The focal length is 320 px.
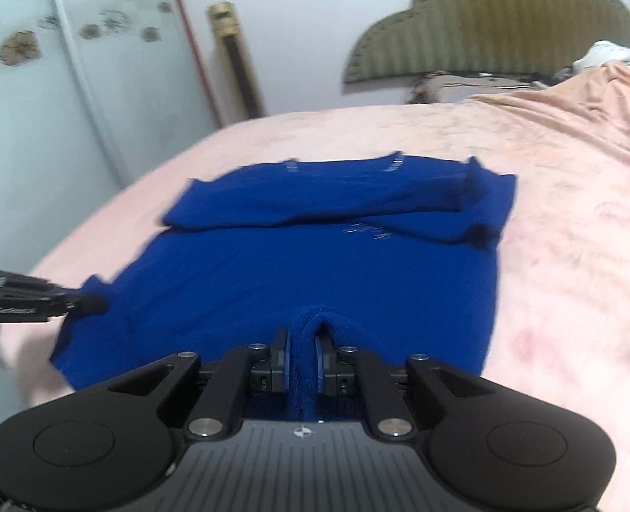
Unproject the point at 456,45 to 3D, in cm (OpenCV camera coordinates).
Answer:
(67.4, -98.0, 116.1)

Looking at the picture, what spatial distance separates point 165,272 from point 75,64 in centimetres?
106.1

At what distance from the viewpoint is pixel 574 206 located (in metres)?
0.279

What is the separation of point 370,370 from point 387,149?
48.3 cm

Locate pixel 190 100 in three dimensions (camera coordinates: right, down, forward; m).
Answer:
(-0.642, -0.815, 1.450)

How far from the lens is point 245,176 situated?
0.512 meters

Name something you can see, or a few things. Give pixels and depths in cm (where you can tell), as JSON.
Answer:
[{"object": "pale wardrobe door", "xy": [24, 98]}, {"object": "garment", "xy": [327, 262], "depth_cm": 29.9}]

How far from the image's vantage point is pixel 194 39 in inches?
54.71

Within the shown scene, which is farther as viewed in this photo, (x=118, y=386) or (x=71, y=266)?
(x=71, y=266)

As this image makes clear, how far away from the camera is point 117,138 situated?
1011 millimetres

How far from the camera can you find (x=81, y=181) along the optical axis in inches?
35.50

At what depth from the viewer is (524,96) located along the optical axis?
575 mm

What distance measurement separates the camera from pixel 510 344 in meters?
0.186

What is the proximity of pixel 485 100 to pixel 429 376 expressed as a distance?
797mm

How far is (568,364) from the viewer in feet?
0.515

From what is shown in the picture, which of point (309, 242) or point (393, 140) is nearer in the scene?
point (309, 242)

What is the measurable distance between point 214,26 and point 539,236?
1492 millimetres

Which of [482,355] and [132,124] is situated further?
[132,124]
